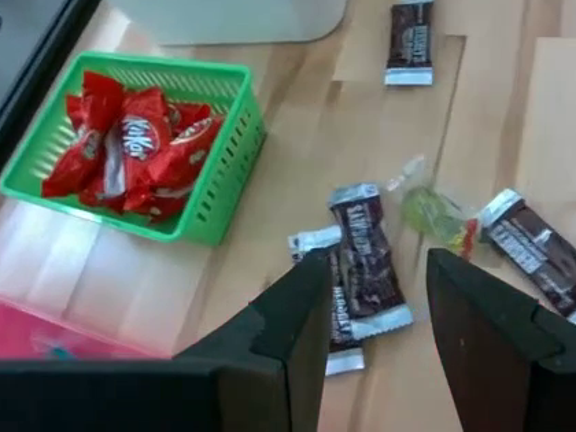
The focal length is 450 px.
### Would the red wrapper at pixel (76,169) survive a crop that discards everything to the left of the gripper?
no

### After a pan to centre the red wrapper that stops halfway, on which side of centre does the red wrapper remain, left or right?
left

